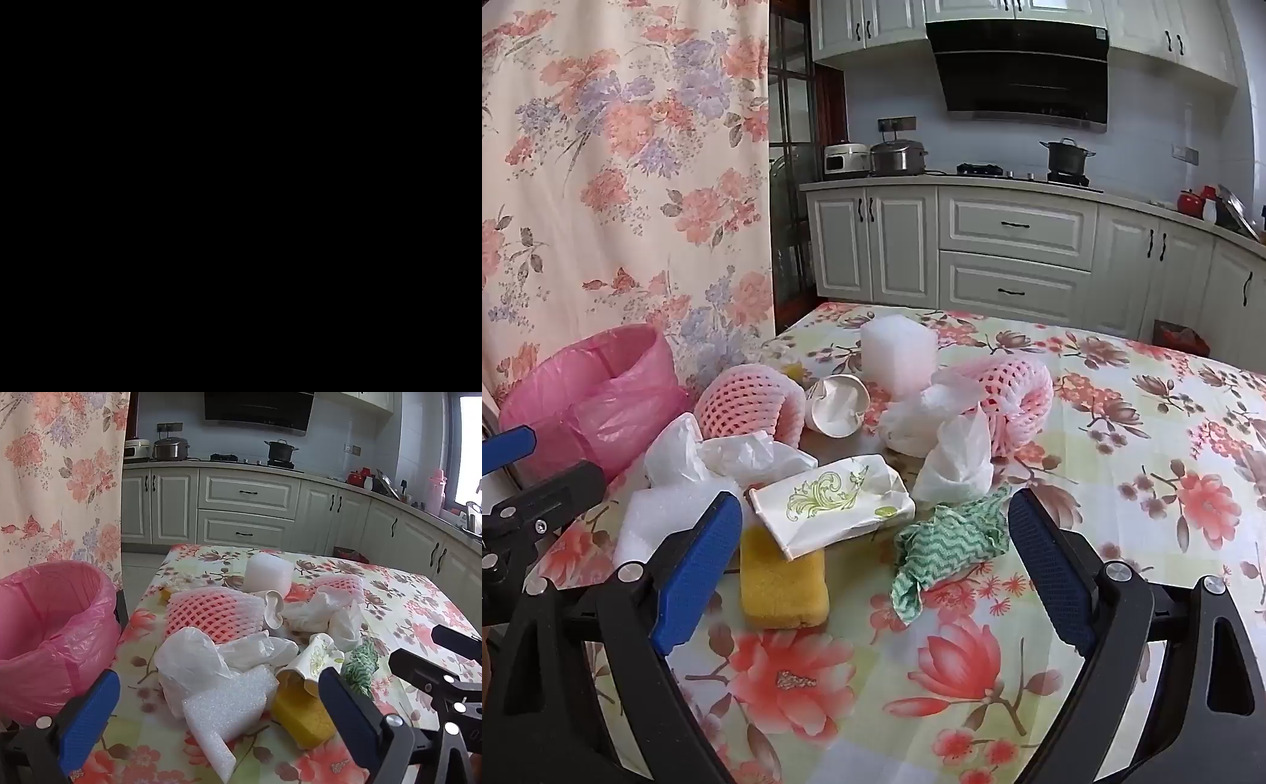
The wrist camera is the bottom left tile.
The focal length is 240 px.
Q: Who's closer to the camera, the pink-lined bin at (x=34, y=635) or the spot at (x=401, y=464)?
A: pink-lined bin at (x=34, y=635)
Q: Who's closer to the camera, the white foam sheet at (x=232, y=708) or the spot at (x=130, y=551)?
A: white foam sheet at (x=232, y=708)
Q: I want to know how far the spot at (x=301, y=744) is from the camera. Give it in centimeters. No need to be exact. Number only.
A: 18
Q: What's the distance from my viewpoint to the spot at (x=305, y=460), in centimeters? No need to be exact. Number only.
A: 195
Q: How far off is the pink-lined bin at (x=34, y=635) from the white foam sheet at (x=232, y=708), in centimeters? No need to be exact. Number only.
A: 38
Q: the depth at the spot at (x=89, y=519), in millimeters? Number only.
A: 514
